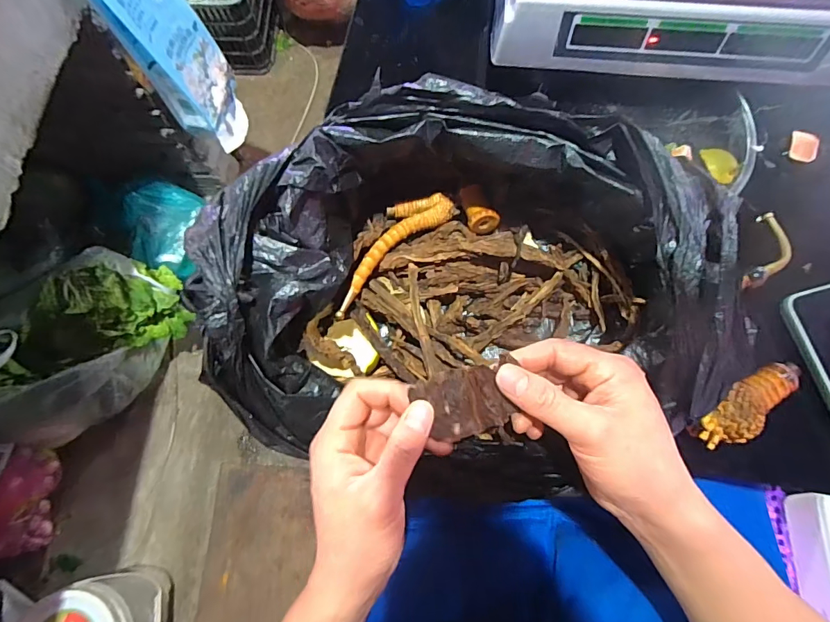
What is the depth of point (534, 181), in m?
0.245
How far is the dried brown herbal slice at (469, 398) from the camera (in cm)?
27.1
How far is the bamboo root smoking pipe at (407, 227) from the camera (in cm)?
35.9
